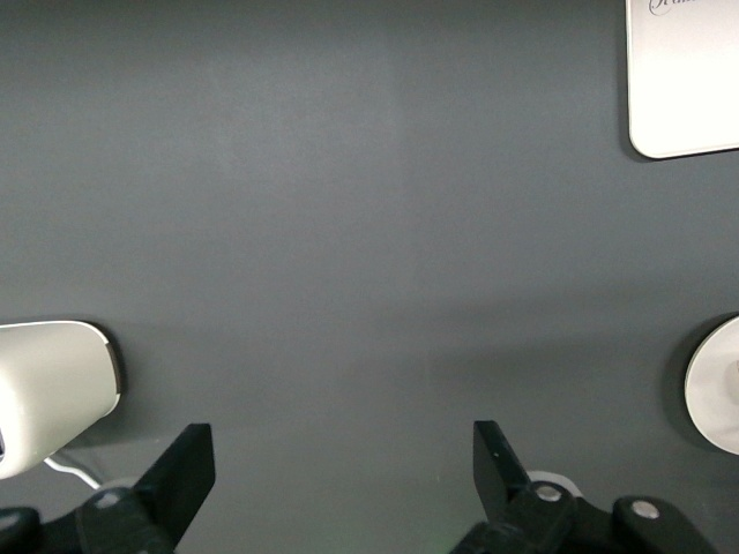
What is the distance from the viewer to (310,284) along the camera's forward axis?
1.865 ft

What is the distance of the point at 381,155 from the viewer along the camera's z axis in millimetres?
537

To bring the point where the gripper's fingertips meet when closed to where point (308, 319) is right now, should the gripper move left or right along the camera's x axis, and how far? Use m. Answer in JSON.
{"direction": "left", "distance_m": 0.072}

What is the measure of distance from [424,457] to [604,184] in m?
0.421

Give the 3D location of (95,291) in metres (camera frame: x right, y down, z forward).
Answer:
(-0.361, 0.012, 0.577)

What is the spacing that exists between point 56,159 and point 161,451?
40.5 centimetres

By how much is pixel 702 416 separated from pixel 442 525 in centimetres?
37.0

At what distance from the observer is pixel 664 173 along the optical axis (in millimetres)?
533

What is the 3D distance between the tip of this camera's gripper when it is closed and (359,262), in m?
0.407

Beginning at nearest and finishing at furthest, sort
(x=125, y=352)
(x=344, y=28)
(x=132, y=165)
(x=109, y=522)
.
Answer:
(x=109, y=522) < (x=344, y=28) < (x=132, y=165) < (x=125, y=352)

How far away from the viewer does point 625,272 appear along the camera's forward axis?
1.824 ft

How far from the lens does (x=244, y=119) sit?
534 mm

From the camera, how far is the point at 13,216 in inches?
22.10

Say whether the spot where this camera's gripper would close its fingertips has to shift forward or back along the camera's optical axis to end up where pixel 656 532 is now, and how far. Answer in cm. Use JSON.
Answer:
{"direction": "back", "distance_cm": 7.4}

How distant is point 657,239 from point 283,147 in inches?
18.58

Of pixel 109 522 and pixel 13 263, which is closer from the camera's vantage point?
pixel 109 522

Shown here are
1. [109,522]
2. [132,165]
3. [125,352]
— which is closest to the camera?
[109,522]

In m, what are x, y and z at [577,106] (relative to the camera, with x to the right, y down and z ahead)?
(0.240, -0.206, 0.522)

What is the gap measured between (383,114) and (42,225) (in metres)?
0.452

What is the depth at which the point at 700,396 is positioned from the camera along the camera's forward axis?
56.3cm

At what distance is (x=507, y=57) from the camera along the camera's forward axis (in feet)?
1.686

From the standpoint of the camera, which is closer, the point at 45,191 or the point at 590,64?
the point at 590,64

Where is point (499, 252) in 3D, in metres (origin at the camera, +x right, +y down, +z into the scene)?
(0.157, -0.037, 0.555)

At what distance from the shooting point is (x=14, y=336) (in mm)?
514

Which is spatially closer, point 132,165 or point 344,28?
point 344,28

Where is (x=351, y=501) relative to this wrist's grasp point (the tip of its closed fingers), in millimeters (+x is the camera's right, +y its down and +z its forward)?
(-20, 245, 460)

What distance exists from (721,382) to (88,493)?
0.872 metres
